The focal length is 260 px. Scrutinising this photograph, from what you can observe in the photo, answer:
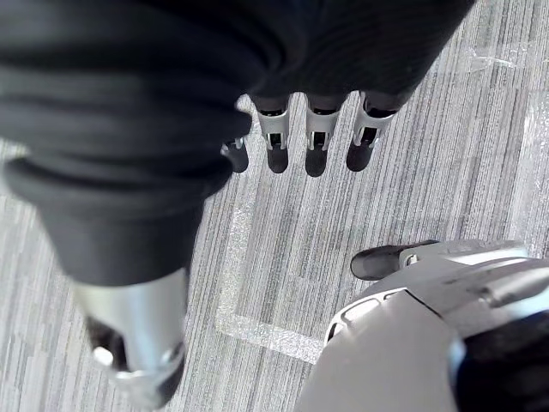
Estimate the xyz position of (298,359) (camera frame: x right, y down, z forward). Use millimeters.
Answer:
(69, 324, 587)

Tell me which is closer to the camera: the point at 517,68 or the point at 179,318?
the point at 179,318

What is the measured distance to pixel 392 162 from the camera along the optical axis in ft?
1.791

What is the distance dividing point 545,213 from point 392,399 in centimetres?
58.3

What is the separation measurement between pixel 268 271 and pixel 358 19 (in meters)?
0.592

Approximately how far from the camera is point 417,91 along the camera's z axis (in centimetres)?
54.1

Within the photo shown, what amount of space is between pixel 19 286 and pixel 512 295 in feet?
4.258

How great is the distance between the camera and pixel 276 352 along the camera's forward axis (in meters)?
0.605

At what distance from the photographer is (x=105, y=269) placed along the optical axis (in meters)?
0.061

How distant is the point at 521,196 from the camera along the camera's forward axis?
474 millimetres

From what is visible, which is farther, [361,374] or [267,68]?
[361,374]

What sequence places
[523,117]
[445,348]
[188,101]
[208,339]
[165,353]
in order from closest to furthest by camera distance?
[188,101], [165,353], [445,348], [523,117], [208,339]

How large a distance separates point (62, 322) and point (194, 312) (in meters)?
0.493

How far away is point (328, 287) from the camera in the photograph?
574 millimetres

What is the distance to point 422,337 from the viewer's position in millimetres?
118

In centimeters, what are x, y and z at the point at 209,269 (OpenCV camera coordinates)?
(-15.2, 13.9, 67.9)

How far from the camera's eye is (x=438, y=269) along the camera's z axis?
0.166 metres

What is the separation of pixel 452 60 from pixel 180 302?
69.0 cm

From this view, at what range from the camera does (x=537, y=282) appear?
0.125 meters

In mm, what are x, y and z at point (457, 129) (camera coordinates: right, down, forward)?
(377, -172, 513)

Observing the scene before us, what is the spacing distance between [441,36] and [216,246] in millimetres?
645

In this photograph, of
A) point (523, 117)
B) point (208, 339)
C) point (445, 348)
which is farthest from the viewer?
point (208, 339)

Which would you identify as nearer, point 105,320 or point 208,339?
point 105,320
